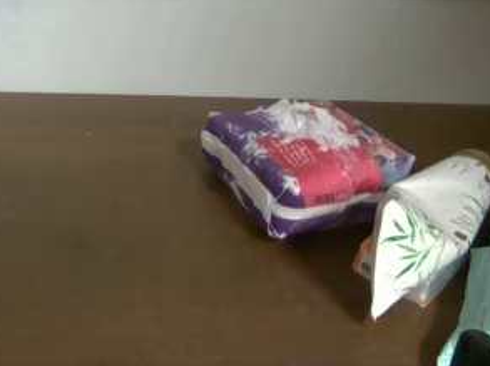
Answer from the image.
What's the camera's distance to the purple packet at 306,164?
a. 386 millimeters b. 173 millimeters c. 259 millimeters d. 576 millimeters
a.

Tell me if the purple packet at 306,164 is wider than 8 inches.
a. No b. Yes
a.

